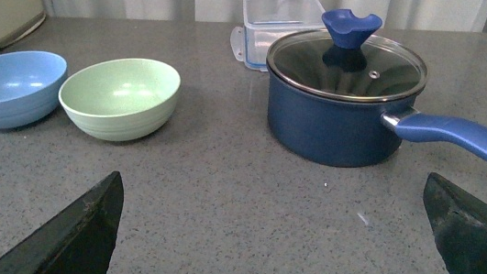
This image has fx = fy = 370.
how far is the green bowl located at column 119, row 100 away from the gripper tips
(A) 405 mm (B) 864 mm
A
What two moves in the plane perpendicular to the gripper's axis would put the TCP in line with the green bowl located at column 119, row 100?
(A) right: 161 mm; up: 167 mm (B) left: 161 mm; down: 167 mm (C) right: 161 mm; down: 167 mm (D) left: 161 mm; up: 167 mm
B
